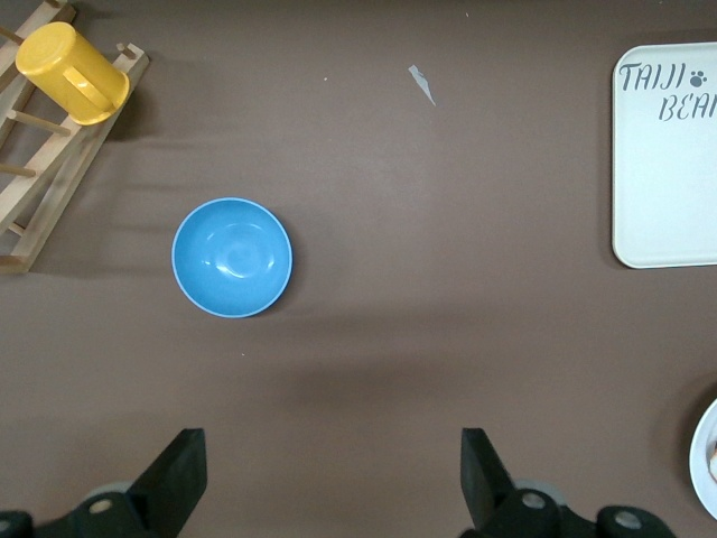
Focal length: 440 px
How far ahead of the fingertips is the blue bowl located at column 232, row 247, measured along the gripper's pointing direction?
36.1 cm.
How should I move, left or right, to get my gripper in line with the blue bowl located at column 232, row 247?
Left.
